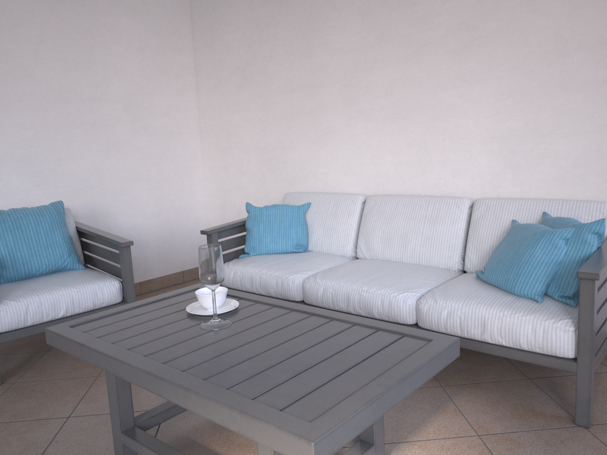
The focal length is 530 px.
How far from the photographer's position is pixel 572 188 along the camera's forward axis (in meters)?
2.59

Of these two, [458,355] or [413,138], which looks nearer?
[458,355]

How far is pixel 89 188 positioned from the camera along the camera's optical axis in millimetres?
3676

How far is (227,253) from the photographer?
3.33 meters

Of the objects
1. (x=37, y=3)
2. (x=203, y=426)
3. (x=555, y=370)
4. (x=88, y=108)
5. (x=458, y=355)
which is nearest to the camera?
(x=458, y=355)

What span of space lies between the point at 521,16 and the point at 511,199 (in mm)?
916

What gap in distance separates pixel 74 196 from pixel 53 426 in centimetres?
186

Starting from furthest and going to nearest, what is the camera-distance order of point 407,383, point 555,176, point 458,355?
point 555,176 → point 458,355 → point 407,383

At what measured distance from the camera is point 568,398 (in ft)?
7.08

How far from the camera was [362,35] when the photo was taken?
3.23 m

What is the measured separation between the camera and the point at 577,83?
98.7 inches

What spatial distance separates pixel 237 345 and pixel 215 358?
0.36 ft

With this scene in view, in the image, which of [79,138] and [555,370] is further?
[79,138]

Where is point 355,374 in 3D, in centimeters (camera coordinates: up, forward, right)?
(-39, 141, 14)

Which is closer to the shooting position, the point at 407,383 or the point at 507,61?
the point at 407,383

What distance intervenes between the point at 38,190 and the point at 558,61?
10.3 feet

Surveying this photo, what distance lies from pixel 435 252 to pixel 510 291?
620mm

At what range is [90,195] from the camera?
3.69 metres

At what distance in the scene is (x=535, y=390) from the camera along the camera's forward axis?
224cm

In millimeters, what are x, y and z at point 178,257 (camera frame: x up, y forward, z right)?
(-244, 4283, -1022)

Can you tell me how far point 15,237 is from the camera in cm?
290

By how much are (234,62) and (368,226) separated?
1.78 m

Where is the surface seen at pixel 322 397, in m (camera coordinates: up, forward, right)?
(-0.42, 1.29, 0.05)
